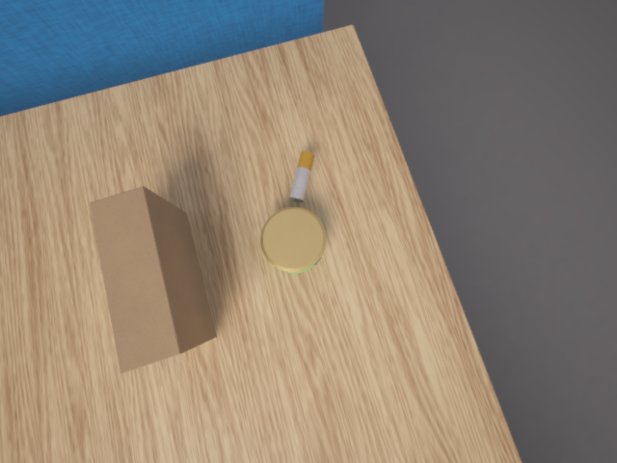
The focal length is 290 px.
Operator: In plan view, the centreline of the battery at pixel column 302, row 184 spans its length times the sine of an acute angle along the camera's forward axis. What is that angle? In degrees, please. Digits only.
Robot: 77
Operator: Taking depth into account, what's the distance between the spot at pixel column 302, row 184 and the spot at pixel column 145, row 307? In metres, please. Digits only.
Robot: 0.24
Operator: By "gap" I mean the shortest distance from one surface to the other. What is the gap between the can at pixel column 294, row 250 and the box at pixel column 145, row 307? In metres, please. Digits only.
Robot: 0.09
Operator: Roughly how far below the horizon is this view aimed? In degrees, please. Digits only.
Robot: 78
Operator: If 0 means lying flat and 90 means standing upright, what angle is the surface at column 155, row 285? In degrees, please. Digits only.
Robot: 0
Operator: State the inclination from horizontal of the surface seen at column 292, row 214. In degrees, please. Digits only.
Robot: 2
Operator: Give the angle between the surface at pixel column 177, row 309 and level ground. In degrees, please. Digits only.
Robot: 90
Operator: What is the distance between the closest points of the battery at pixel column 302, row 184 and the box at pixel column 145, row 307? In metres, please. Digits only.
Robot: 0.15
